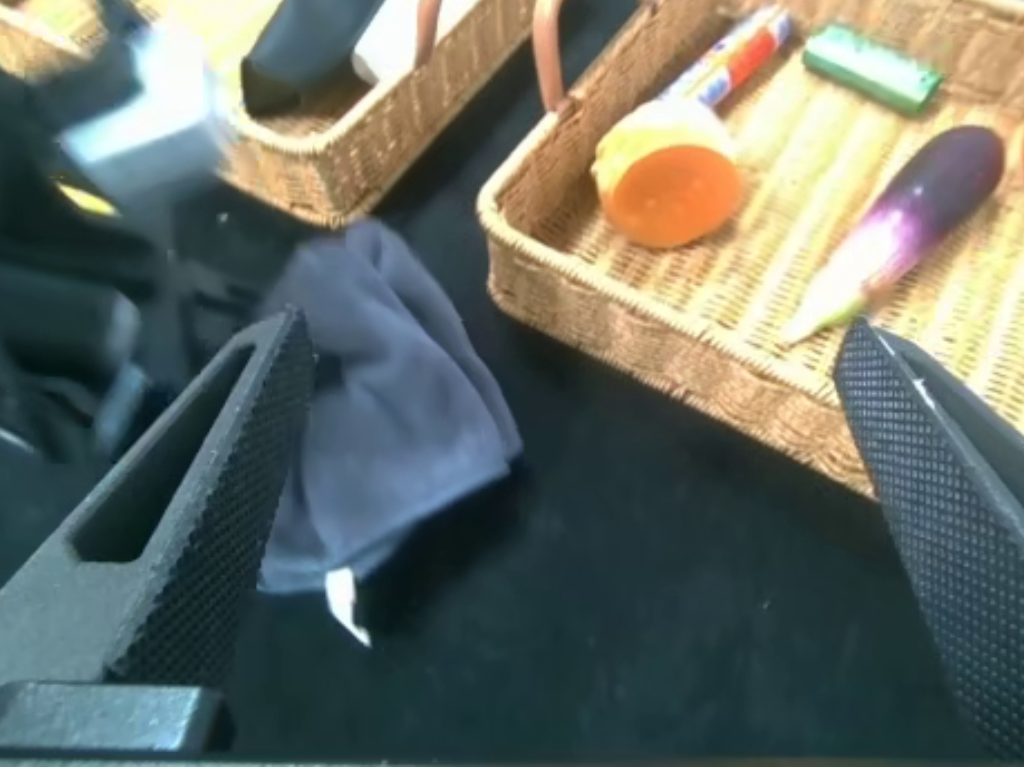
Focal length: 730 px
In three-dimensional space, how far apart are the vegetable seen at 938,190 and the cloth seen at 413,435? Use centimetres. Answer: roughly 30.0 centimetres
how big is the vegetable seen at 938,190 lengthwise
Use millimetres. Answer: roughly 169 millimetres
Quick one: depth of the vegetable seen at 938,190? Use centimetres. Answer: roughly 37.9 centimetres
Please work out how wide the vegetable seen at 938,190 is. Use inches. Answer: roughly 1.3 inches
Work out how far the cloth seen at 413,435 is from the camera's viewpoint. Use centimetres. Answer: roughly 33.9 centimetres
